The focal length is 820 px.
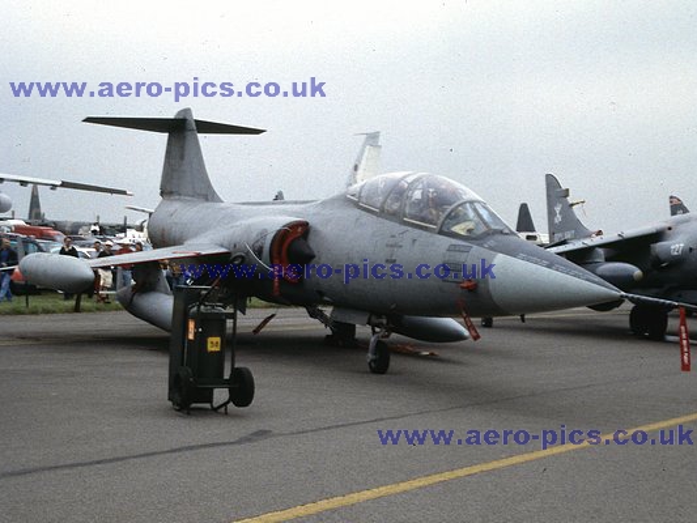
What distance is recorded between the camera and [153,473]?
4906 millimetres

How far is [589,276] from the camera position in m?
7.58

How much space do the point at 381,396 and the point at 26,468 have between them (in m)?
4.08

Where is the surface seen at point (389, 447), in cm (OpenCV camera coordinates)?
(29, 134, 589)

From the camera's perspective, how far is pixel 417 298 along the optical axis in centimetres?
913

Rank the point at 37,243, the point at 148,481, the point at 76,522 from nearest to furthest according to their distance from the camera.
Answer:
the point at 76,522 → the point at 148,481 → the point at 37,243

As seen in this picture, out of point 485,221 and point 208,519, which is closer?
point 208,519

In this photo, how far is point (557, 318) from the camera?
22670mm

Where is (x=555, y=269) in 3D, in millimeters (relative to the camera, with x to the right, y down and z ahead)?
(1934, 80, 7712)

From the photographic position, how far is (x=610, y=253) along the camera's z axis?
18.1 metres

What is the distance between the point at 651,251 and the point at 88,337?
432 inches

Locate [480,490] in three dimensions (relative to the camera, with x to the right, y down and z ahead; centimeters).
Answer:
(77, 134, 480)

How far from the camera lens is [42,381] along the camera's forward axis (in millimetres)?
8553

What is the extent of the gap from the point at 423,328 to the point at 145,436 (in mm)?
6406

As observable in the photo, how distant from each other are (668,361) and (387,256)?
5.63 meters

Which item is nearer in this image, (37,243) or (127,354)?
(127,354)

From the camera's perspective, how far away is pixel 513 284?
25.9ft

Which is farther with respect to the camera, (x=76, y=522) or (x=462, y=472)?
(x=462, y=472)

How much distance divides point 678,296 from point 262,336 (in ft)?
27.4

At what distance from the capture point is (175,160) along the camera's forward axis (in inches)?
643

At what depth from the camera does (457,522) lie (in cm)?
417

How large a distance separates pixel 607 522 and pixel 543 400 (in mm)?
4167

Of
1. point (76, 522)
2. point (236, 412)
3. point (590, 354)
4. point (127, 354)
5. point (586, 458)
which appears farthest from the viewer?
point (590, 354)
